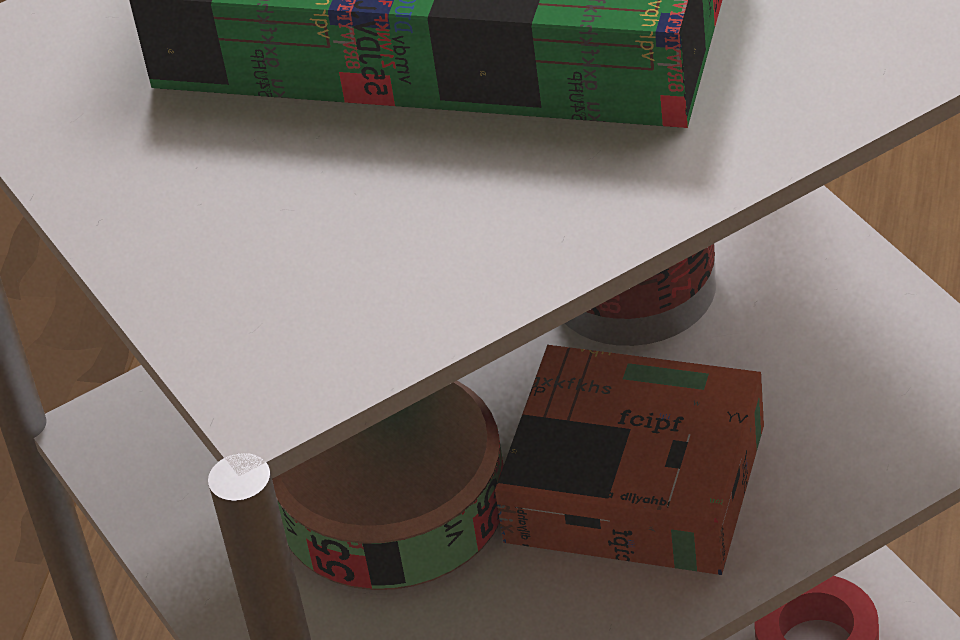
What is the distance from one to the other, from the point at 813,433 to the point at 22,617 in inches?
48.55

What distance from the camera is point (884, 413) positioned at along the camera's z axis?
1.039m

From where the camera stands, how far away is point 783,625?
1204mm

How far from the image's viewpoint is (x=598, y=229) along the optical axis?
2.787 ft

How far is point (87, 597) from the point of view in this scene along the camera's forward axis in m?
1.147

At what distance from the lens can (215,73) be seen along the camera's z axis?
0.907 metres

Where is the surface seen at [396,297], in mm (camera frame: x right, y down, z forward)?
(-25, -7, 838)

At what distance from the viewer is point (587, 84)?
0.873 meters

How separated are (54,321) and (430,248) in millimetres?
1573

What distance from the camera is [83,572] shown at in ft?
3.733

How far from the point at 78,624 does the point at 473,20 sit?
40.1 cm

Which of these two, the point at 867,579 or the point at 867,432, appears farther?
the point at 867,579

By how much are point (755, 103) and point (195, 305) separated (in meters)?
0.189

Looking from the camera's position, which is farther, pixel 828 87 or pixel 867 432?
pixel 867 432

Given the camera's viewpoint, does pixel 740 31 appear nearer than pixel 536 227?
No

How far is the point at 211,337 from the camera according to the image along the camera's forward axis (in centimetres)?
83.5

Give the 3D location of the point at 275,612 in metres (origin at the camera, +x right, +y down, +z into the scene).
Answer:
(-0.060, 0.087, 0.824)

